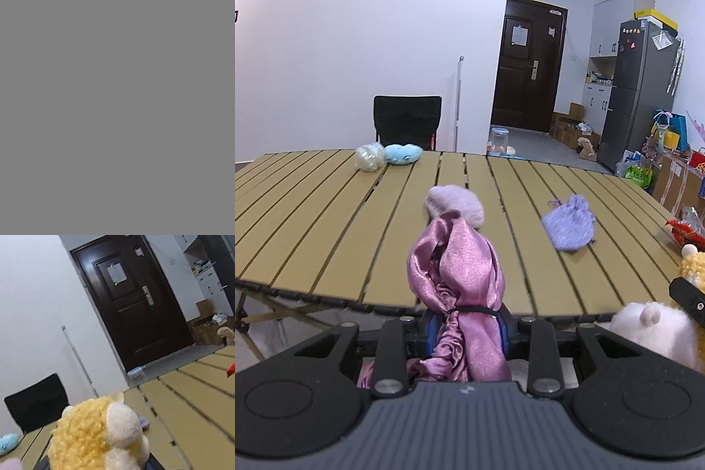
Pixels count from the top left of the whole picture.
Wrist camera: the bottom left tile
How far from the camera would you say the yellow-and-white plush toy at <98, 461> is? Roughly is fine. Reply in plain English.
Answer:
Its depth is about 0.1 metres.
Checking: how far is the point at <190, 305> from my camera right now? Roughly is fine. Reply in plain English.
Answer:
The depth is 4.2 metres.
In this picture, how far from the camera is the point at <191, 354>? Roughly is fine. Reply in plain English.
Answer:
Its depth is about 3.7 metres.
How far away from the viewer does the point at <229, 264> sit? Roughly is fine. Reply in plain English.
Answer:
I'd estimate 2.5 metres.
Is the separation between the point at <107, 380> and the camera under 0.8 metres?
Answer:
no
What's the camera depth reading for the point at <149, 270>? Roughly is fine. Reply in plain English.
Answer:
Maybe 4.2 metres.
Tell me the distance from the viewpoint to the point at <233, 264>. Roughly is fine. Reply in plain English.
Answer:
The point at <233, 264> sits about 2.5 metres away.
